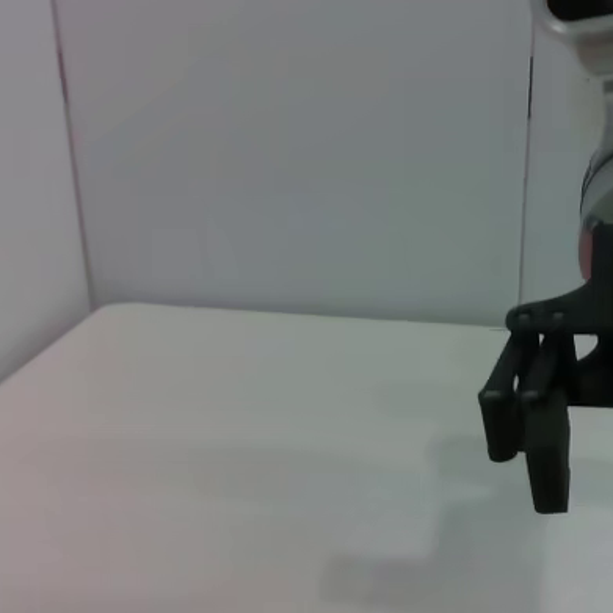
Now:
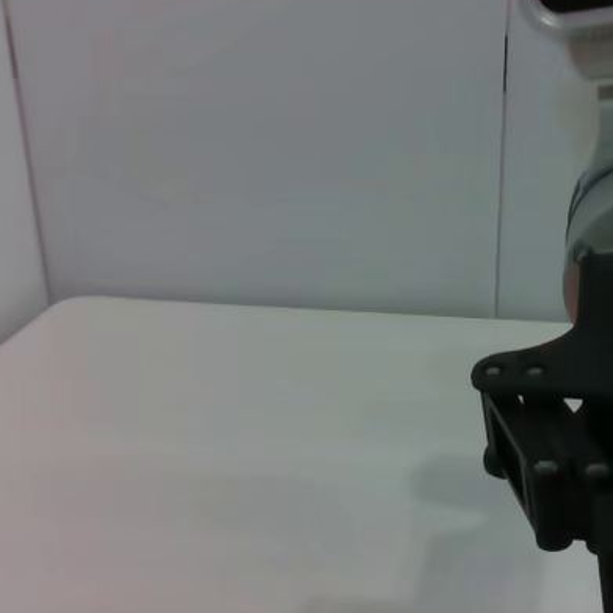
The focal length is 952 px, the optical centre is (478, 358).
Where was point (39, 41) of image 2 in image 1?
[87, 60]
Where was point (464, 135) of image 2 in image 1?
[488, 149]
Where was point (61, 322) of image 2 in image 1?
[104, 326]
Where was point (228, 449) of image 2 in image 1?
[263, 444]
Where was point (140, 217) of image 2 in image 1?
[179, 226]
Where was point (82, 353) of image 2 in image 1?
[124, 355]
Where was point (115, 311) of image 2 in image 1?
[154, 316]
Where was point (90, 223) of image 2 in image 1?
[131, 232]
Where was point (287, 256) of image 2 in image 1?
[318, 264]
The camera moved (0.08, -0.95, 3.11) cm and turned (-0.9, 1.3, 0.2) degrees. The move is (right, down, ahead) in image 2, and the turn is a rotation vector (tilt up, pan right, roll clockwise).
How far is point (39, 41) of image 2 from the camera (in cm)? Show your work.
Same point in image 1: (87, 60)
Lens distortion: too large to triangulate
Depth ~ 74.8 cm
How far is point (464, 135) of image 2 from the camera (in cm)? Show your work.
Same point in image 1: (488, 149)
Lens distortion: small
Corrected for the turn = (488, 149) rotated by (0.9, -1.3, -0.2) degrees = (466, 133)
Disparity in x = 466 - 464 = 2 px, too small to triangulate
Depth ~ 77.9 cm
